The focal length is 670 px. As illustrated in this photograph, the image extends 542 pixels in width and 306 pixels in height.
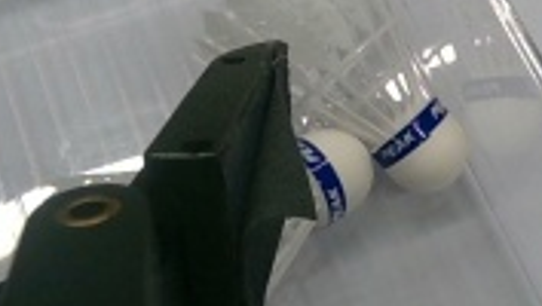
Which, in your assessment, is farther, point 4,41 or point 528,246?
point 4,41

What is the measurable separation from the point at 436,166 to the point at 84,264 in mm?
128

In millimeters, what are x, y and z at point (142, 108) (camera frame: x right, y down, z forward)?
(-39, -14, 224)

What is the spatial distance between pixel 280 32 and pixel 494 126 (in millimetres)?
85

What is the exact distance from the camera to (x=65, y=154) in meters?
0.221

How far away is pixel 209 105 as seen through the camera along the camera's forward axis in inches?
3.74

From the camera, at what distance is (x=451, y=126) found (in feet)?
0.600

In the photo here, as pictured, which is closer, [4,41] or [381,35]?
[381,35]

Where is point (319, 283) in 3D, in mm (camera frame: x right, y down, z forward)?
(15, 39, 200)

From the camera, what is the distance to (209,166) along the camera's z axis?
0.269 ft

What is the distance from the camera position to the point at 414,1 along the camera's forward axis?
0.230 meters

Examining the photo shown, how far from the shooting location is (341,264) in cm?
20.1

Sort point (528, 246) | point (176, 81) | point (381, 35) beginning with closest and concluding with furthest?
point (381, 35) → point (528, 246) → point (176, 81)

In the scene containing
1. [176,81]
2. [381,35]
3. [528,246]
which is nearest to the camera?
[381,35]

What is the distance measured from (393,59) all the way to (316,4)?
27mm

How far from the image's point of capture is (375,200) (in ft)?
0.676

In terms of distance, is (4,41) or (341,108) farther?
(4,41)

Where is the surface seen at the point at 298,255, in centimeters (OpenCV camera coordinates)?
(0.9, 3.1, 20.3)

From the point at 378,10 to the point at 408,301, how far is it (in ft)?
0.281

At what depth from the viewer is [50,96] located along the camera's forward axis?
228mm

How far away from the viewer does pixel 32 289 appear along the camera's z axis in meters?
0.070

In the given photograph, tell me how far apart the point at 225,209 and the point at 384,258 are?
0.413ft
